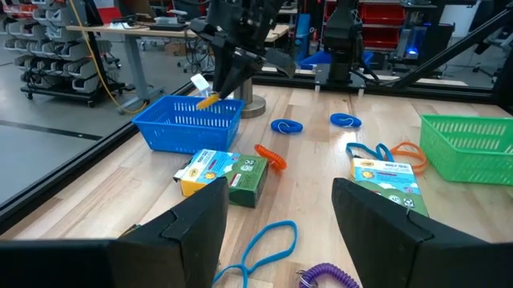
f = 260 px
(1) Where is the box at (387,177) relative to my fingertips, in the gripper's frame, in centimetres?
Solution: right: 14.7 / down: 8.8 / forward: 18.9
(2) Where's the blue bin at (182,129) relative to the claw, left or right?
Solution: left
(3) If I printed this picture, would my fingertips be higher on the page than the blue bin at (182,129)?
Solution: no
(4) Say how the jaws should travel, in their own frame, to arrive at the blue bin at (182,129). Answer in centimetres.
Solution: left: 12.1 / down: 4.9 / forward: 26.3
